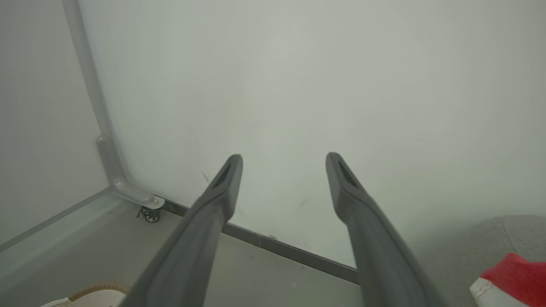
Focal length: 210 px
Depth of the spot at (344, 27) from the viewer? 31.6 cm
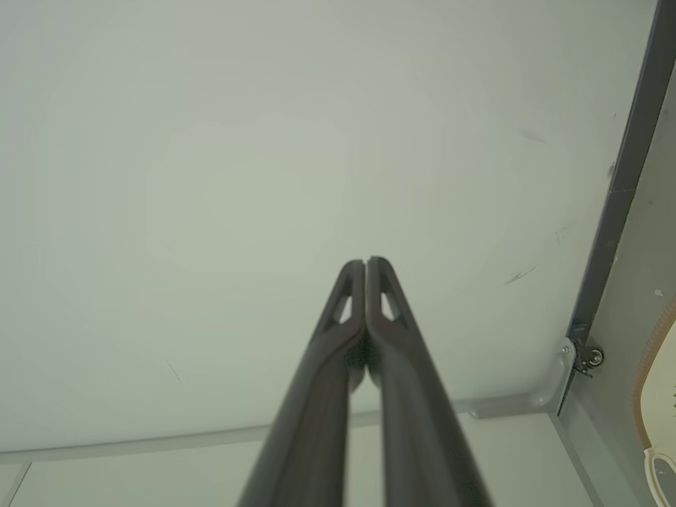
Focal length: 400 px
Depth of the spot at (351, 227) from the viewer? 58.2 cm
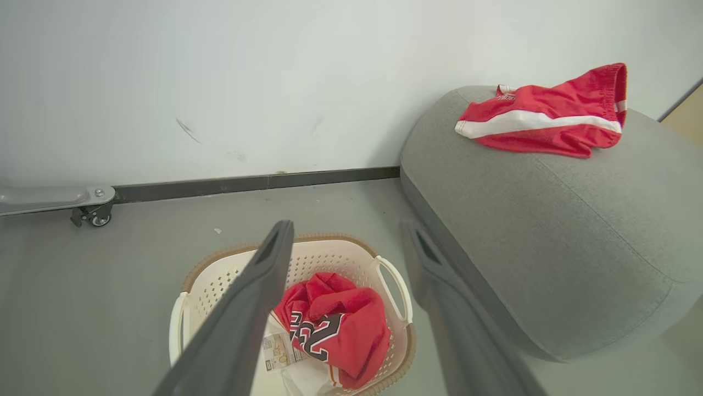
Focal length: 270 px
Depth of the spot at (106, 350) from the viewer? 38.9 cm
